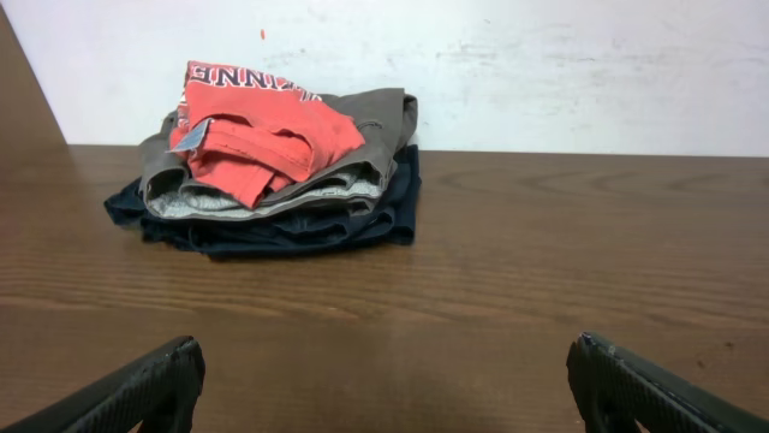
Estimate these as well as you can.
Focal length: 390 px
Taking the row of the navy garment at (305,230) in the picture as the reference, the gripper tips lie below it.
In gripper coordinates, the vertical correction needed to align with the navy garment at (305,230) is 9.2 cm down.
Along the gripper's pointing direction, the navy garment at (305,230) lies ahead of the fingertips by 23.7 cm.
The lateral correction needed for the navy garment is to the left.
